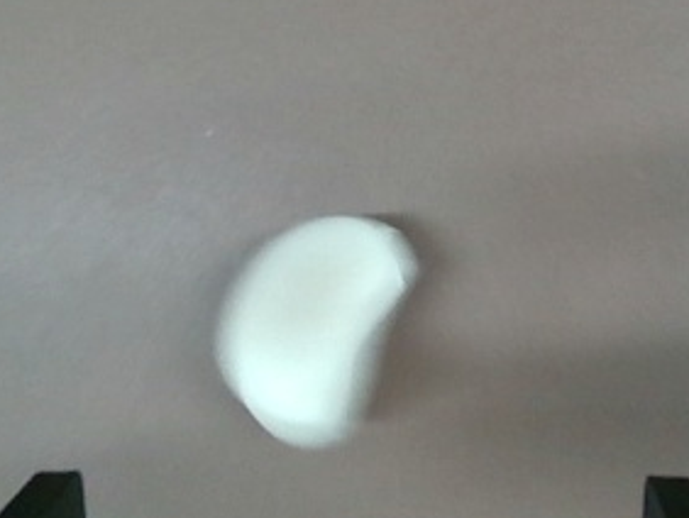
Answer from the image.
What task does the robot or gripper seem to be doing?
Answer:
Possibly reaching to pick up an object
For this image, determine the depth of the surface at x=604, y=257. (in inches)
Answer:
It's 11.5 in away.
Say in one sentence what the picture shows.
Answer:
A blurry view from a gripper's camera shows one smooth, whitish, curved object on a plain grey-brown surface.
please estimate depth for the surface at x=243, y=362
(in inches)
Answer:
The camera is 11.9 in from the surface at x=243, y=362.
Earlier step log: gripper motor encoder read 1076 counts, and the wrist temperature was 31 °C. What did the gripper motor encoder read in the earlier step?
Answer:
The gripper motor encoder read 1076 counts.
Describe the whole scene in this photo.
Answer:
A single pale, whitish object with a smooth, rounded, bean-like shape sits on a plain grey-brown surface. The image is somewhat blurry, and soft shadows fall to the right of the object. Two dark tips, probably the gripper's fingers, show at the bottom left and bottom right corners.
